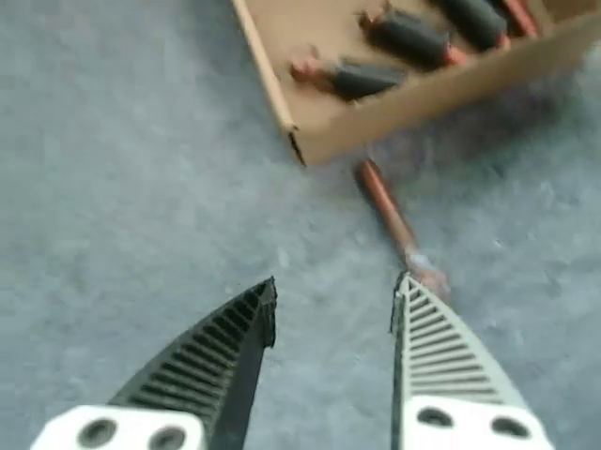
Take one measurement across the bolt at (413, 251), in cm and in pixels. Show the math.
Actual size ≈ 7.6 cm
Edges: (359, 166), (443, 299)
Apparent size = √((443 − 359)² + (299 − 166)²) = 157 px
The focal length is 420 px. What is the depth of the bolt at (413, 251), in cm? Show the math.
Depth = focal length × actual size / apparent size = 420 × 7.6 / 157 = 20.3 cm
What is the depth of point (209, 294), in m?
0.218
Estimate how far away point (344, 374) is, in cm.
20.0
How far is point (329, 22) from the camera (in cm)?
23.5
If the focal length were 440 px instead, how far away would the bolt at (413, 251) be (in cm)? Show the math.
Depth = focal length × actual size / apparent size = 440 × 7.6 / 157 = 21.3 cm
